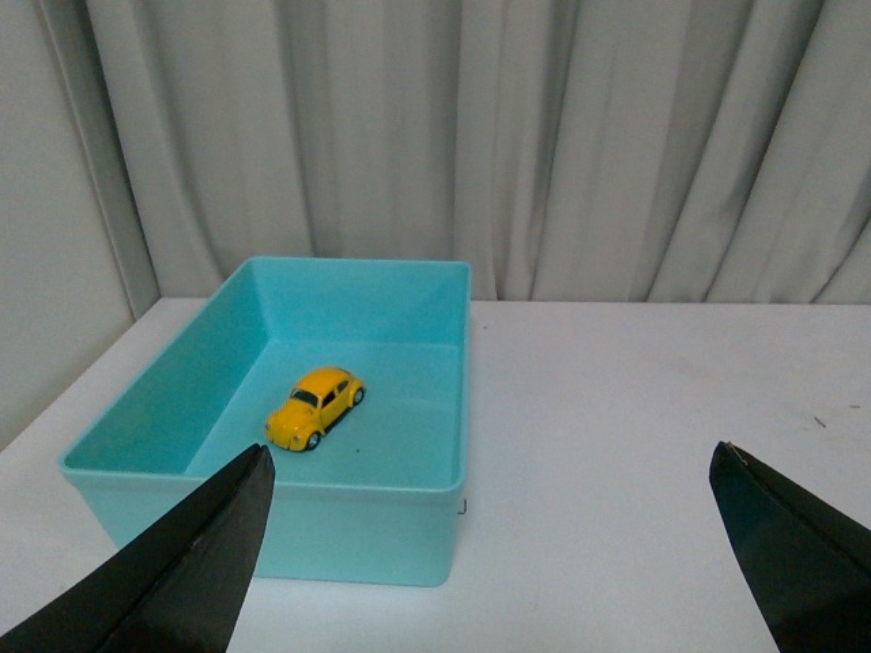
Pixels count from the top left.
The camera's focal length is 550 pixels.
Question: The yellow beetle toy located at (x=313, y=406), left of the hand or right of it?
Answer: Left.

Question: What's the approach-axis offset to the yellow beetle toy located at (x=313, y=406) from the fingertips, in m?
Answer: 0.285m.

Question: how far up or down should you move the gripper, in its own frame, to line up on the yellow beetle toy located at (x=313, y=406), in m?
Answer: Down by 0.208m.

